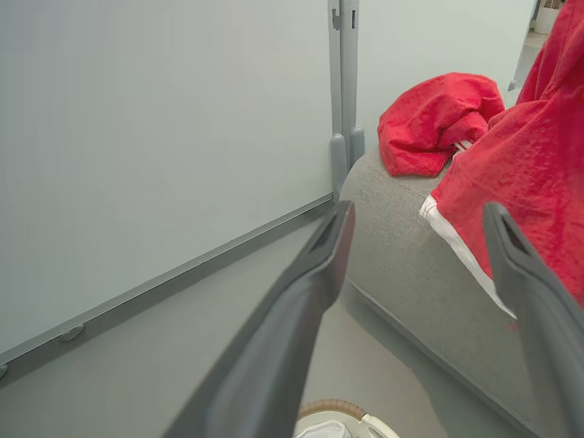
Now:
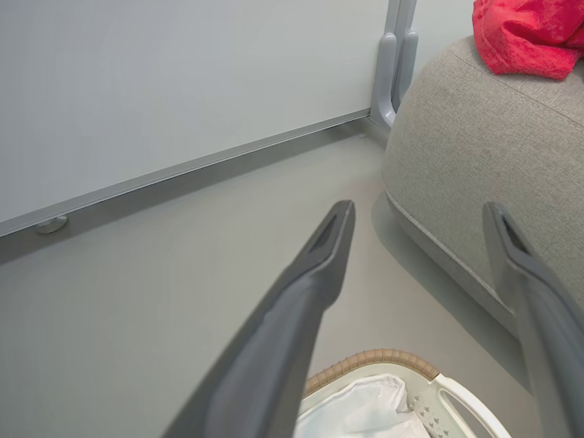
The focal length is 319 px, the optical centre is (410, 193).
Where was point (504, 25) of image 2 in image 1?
[390, 143]
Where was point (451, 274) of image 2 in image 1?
[399, 330]
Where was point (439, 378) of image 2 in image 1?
[365, 417]
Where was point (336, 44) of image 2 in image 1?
[293, 152]
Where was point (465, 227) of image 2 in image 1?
[394, 292]
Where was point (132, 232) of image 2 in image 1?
[138, 330]
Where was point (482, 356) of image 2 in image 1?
[436, 400]
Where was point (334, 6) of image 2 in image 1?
[286, 126]
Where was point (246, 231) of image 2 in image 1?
[232, 316]
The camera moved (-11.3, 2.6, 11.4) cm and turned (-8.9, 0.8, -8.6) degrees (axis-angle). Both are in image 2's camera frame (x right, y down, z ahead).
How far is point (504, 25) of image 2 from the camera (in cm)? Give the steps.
Same point in image 1: (390, 143)
Lens distortion: small
Corrected for the turn = (390, 143) rotated by (8.9, -0.8, 8.6) degrees = (397, 88)
Shift in x = 397 - 504 = -107 px
Pixels from centre = 397 - 410 = -13 px
Depth = (focal length * move right - pixels from centre * move ahead) / shift = (319 * (-11.3) - (-13) * 11.4) / (-107) = (-3604.7 - (-148.2)) / (-107) = -3456.5 / (-107) = 32.3 cm
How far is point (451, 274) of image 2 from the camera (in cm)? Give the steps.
Same point in image 1: (399, 330)
Lens distortion: small
Corrected for the turn = (399, 330) rotated by (8.9, -0.8, 8.6) degrees = (379, 272)
Shift in x = 379 - 451 = -72 px
Pixels from centre = 379 - 410 = -31 px
Depth = (focal length * move right - pixels from centre * move ahead) / shift = (319 * (-11.3) - (-31) * 11.4) / (-72) = (-3604.7 - (-353.4)) / (-72) = -3251.3 / (-72) = 45.2 cm
